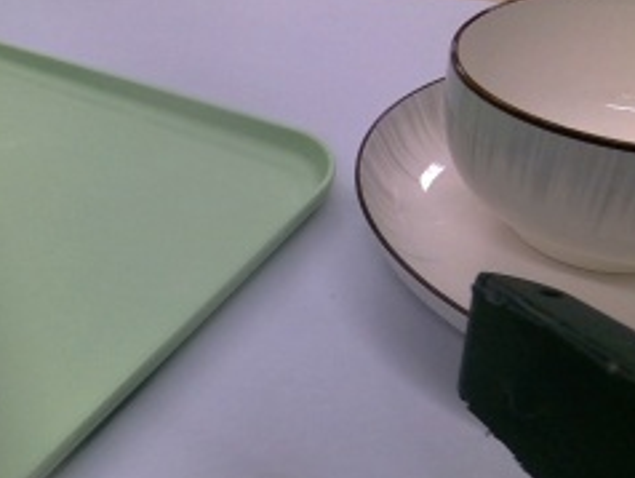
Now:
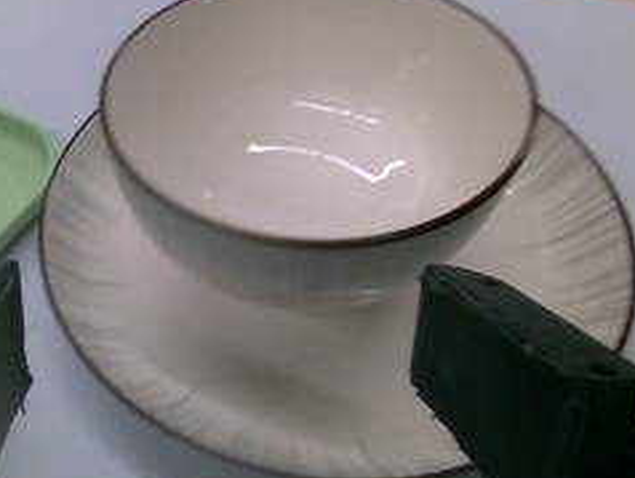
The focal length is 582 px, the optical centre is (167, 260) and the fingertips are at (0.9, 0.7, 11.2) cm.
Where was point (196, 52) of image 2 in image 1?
[515, 46]
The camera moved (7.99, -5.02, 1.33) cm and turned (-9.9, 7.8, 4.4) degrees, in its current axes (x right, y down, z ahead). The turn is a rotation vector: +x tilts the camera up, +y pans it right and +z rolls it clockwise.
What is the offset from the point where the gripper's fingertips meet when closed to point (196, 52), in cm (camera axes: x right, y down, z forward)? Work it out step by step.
In image 1: (515, 46)
Lens distortion: small
Without the rotation = (515, 46) rotated by (9.9, -7.8, -4.4) degrees = (418, -82)
Shift in x = 418 - 196 = 222 px
Pixels from centre = 418 - 167 = 251 px
Depth = (focal length * move right - pixels from centre * move ahead) / shift = (582 * 7.99 - 251 * 1.33) / 222 = (4650.18 - 333.83) / 222 = 4316.35 / 222 = 19.4 cm
Right of the camera = (x - centre x) * depth / focal length = (196 - 167) * 19.4 / 582 = 1.0 cm
Down from the camera = (y - centre y) * depth / focal length = (52 - 260) * 19.4 / 582 = -6.9 cm
Offset = (right, down, depth) - fingertips = (1.0, -6.9, 19.4) - (0.9, 0.7, 11.2) = (0.1, -7.6, 8.2) cm
Between the fingers? no
